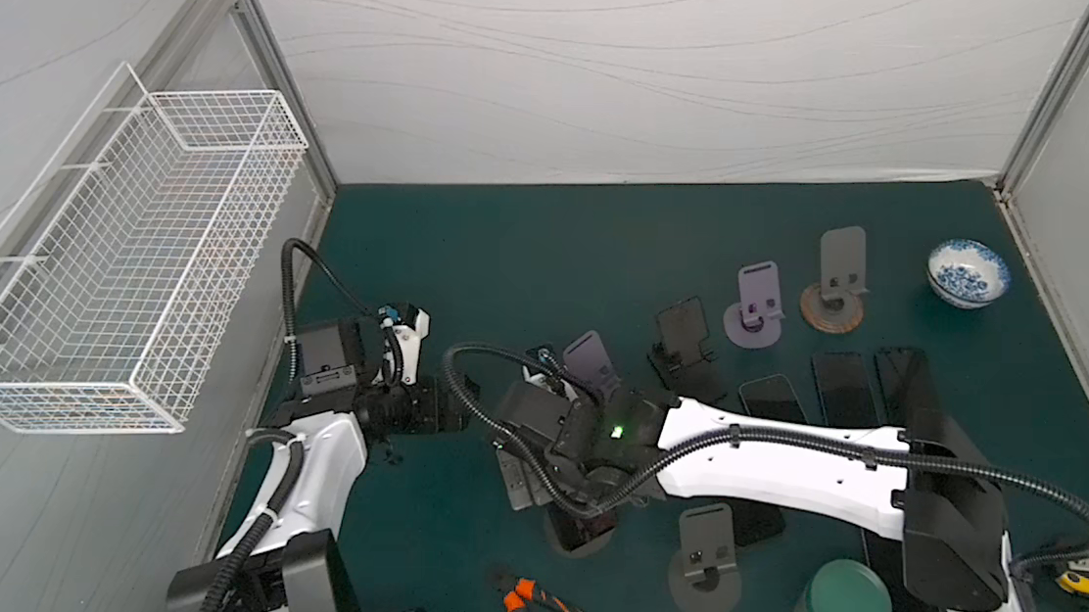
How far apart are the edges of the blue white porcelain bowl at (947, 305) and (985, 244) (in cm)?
11.8
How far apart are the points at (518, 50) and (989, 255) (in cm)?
77.4
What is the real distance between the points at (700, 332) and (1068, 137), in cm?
69.1
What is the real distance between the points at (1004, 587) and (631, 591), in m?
0.445
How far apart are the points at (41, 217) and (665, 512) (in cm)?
62.0
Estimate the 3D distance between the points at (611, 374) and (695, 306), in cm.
14.3
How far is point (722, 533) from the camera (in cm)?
76.7
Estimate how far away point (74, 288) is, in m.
0.674
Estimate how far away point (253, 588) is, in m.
0.449
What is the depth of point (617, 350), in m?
0.945
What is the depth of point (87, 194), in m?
0.690
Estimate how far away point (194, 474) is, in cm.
89.9
